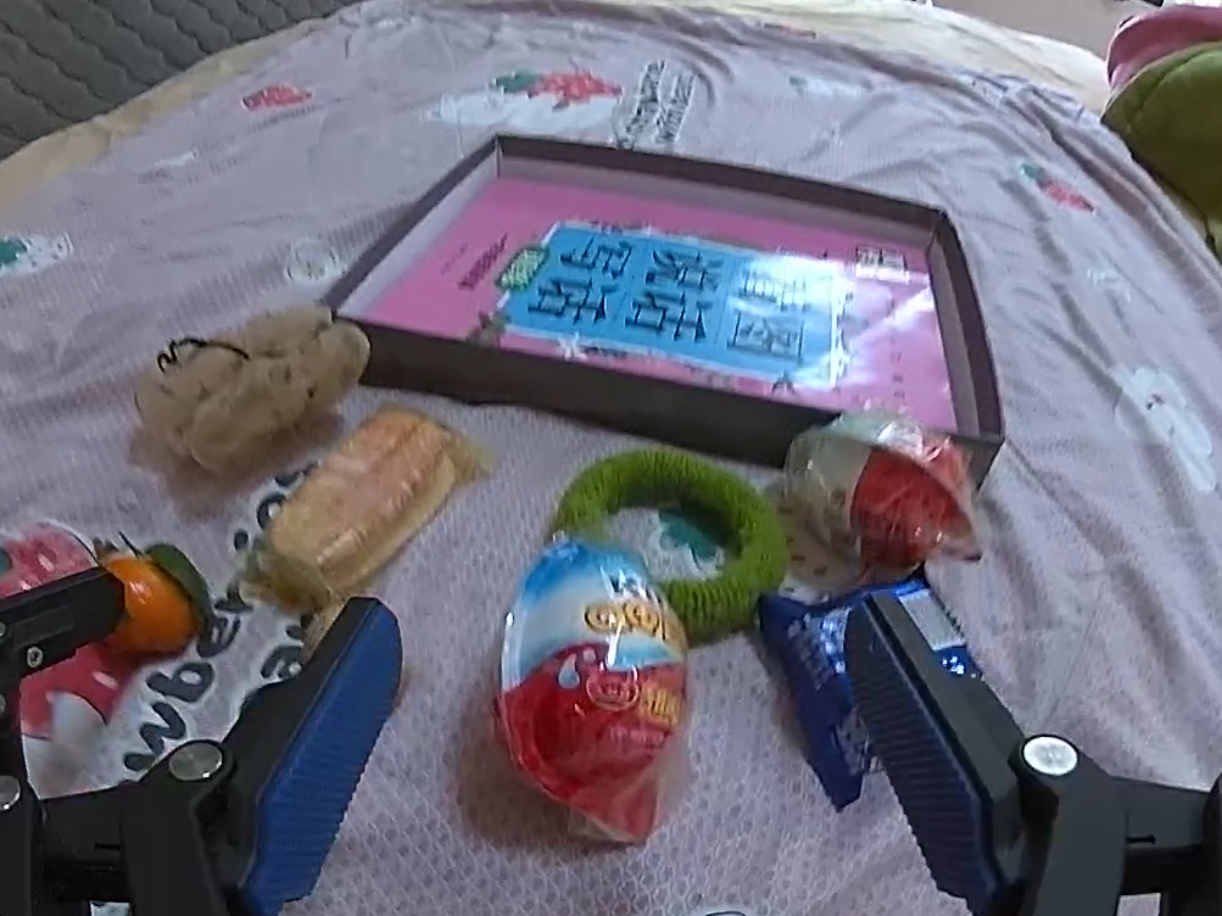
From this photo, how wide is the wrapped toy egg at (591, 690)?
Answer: My estimate is 4.3 centimetres.
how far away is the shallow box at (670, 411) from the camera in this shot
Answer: About 29.4 centimetres.
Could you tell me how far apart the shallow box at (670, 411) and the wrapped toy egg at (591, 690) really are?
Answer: About 15.4 centimetres.
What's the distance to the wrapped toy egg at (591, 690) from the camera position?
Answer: Roughly 15.5 centimetres.
